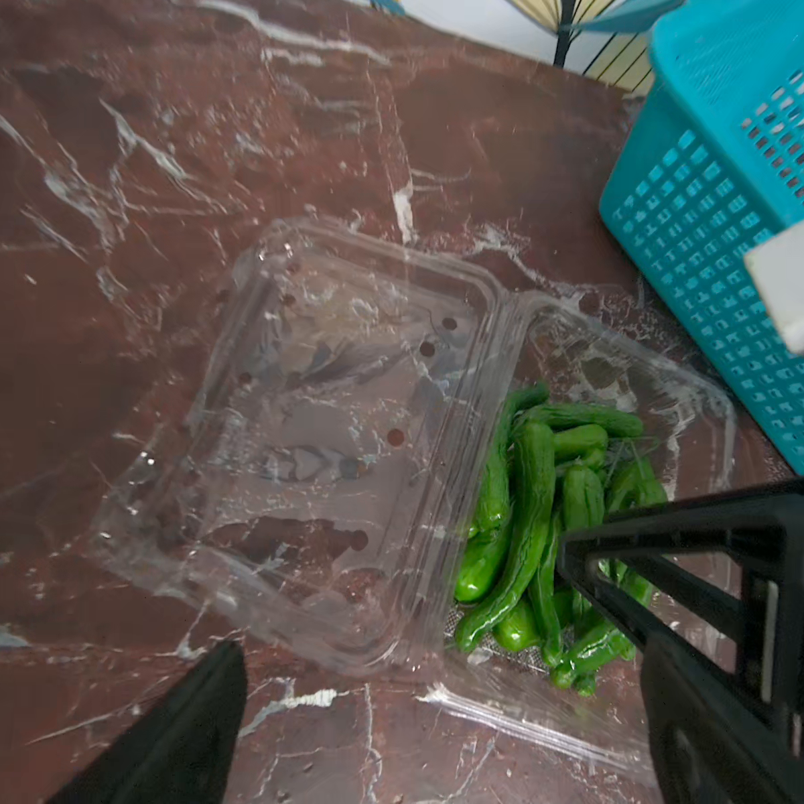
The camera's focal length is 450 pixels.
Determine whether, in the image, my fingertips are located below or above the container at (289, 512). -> below
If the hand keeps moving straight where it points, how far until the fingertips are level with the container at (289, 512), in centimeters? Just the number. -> 10.2
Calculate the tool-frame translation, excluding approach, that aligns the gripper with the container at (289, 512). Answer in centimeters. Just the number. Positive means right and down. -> -7.0, 5.0
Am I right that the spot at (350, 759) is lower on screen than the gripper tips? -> yes
